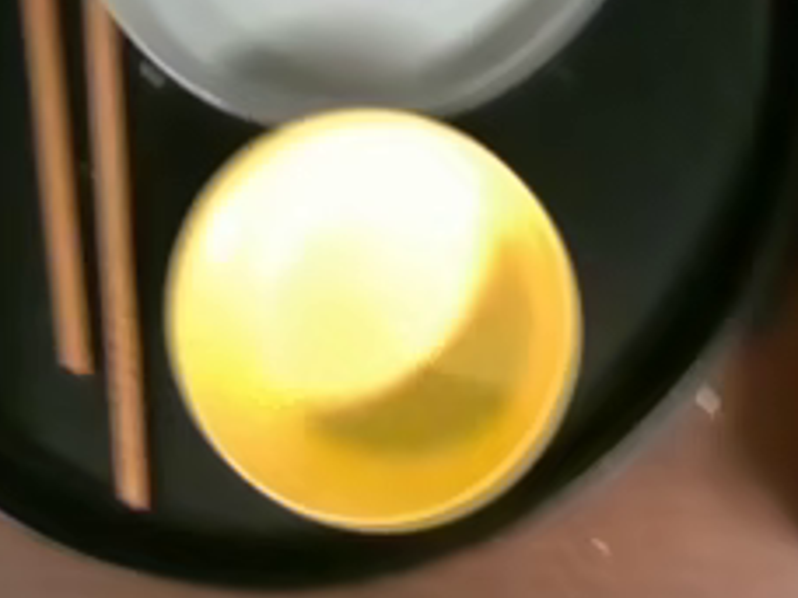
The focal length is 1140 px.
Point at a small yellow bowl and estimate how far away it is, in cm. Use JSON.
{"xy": [369, 299], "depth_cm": 37.5}
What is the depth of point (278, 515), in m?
0.394
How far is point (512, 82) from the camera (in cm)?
34.7
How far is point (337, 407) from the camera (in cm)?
37.9
